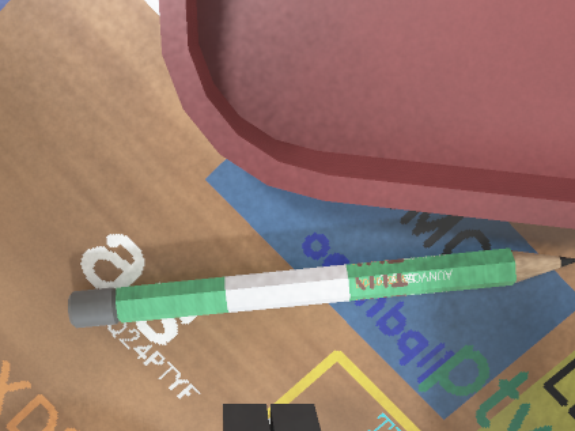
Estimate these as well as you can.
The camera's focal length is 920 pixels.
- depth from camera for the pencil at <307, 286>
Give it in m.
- The camera depth at the pencil at <307, 286> is 0.221 m.
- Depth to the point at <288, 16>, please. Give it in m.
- From the viewpoint of this photo, the point at <288, 16> is 0.213 m away.
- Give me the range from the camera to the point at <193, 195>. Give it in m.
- The distance from the camera to the point at <193, 195> is 0.224 m.
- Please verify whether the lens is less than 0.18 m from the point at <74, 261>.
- nope
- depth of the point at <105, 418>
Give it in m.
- The point at <105, 418> appears at a camera distance of 0.236 m.
